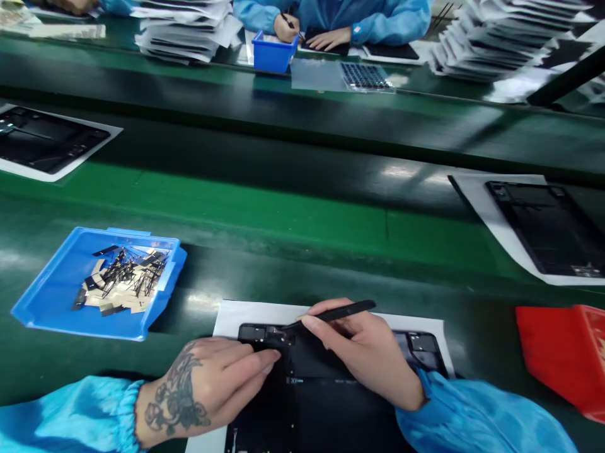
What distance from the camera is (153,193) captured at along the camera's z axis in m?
0.30

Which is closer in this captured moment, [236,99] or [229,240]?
[229,240]

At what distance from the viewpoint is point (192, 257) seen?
0.849ft

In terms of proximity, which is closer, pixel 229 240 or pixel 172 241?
pixel 172 241

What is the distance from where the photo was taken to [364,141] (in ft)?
1.59

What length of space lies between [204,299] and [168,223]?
158mm

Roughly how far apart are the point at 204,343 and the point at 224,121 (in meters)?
0.51

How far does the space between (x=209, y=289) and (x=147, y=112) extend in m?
0.49

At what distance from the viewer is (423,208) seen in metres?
0.43

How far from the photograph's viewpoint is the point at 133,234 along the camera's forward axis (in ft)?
0.63

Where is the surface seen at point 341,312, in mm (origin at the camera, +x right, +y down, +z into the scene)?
(37, 116, 218)

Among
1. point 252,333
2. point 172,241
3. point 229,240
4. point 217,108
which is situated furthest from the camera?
point 217,108

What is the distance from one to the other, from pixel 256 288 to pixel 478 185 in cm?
52.1

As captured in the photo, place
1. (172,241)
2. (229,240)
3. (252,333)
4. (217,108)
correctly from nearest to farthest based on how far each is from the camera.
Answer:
(172,241), (252,333), (229,240), (217,108)

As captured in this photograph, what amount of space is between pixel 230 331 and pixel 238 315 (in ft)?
0.08

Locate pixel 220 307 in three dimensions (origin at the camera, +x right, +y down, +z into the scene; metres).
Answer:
(-0.103, 0.137, 0.237)

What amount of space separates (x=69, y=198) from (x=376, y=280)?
50.5cm

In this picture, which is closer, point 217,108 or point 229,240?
point 229,240

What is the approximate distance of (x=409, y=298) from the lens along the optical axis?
1.046ft

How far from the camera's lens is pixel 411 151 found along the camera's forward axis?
0.51m

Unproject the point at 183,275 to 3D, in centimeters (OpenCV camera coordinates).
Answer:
(-16.2, 9.1, 24.6)

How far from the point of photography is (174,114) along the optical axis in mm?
374

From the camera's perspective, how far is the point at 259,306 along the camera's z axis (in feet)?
0.81
